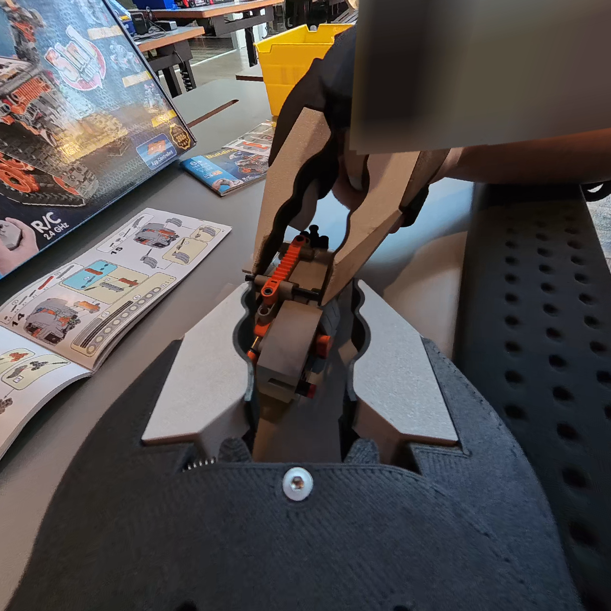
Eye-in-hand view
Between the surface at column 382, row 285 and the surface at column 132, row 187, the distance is twelve inches.
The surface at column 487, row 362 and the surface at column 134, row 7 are one hundred twenty-eight inches apart.
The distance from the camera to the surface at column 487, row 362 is six inches.
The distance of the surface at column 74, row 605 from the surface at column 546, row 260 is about twelve inches.
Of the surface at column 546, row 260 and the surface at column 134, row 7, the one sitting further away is the surface at column 134, row 7.
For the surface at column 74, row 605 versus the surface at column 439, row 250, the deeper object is the surface at column 439, row 250.
